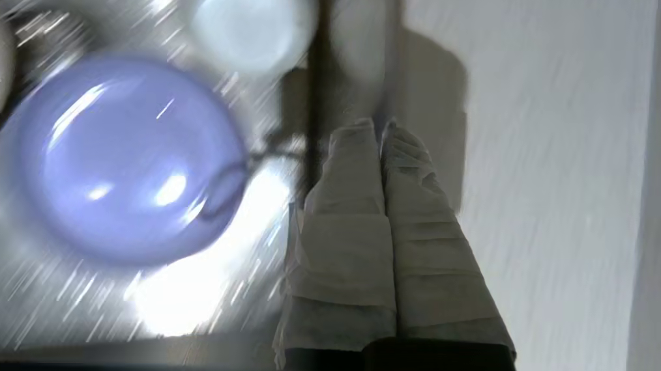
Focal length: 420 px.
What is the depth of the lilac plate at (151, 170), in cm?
35.7
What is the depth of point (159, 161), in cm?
39.2
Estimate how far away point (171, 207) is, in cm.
40.1
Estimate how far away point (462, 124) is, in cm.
23.3
